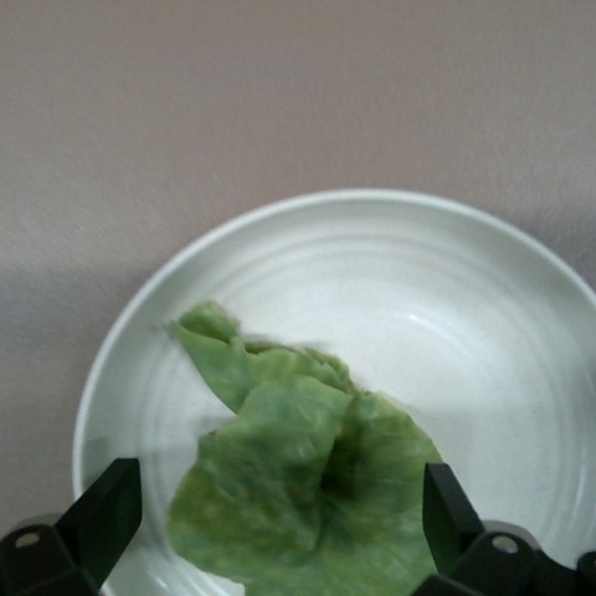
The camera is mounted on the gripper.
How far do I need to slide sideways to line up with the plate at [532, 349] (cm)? 9.0 cm right.
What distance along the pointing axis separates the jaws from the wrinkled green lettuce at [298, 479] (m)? About 0.005 m.
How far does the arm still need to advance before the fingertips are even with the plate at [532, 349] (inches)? About 0.5 in.
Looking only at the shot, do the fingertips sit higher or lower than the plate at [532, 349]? Lower.
